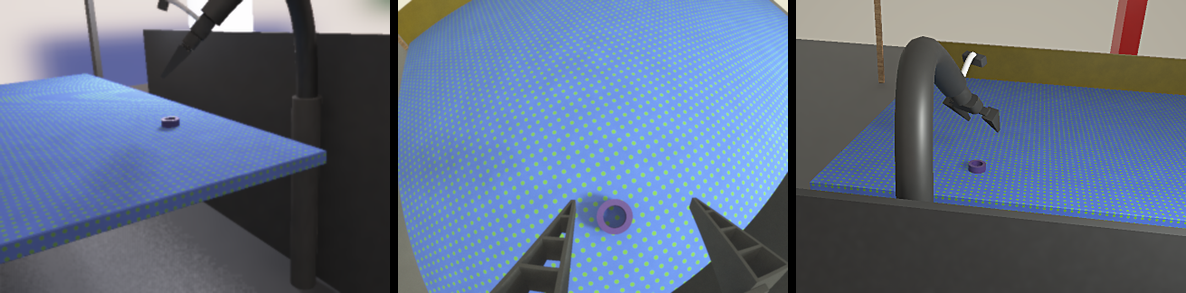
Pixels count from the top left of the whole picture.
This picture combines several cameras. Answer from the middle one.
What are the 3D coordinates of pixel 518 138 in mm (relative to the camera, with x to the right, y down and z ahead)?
(-130, -14, 327)

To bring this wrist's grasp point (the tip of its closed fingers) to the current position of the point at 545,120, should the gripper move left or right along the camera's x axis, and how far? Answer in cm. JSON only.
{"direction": "left", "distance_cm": 11.8}

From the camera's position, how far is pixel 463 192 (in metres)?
0.296

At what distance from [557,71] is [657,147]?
0.240 metres

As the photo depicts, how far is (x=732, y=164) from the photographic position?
0.293m

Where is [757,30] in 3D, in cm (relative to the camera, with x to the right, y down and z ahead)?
(56.5, -39.7, 43.9)

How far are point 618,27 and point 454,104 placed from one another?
0.420 meters

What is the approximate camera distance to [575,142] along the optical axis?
32.0 cm

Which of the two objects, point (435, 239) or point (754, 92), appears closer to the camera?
point (435, 239)

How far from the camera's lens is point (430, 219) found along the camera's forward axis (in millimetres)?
278

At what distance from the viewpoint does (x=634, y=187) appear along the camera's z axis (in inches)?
11.42

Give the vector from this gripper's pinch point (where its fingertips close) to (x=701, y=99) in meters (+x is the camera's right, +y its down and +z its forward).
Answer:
(0.174, -0.137, 0.187)

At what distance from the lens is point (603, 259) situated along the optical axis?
25.5 centimetres

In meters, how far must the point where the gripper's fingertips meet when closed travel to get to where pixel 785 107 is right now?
0.505

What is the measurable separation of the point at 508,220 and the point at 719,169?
1.168ft

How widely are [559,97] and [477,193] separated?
22.3 centimetres

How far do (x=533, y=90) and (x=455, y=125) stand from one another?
0.603 ft

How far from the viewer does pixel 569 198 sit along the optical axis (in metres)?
0.289

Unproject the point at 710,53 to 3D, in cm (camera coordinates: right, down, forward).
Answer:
(28.3, -22.5, 38.8)

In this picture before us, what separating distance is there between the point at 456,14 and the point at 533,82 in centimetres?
60.5

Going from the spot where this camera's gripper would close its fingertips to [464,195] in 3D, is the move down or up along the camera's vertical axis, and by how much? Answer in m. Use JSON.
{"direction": "down", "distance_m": 0.038}

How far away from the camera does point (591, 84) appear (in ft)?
1.178

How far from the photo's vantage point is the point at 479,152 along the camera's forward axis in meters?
0.321
